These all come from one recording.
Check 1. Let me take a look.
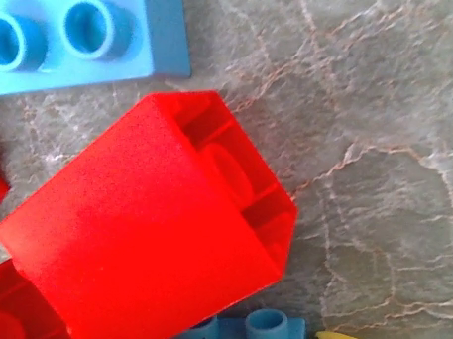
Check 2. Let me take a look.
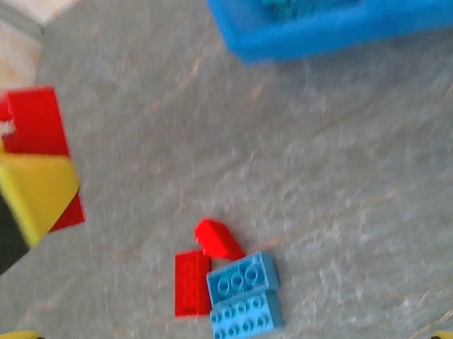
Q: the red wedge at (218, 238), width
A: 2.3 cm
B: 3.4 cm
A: B
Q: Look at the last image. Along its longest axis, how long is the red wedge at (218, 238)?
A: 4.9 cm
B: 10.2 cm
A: A
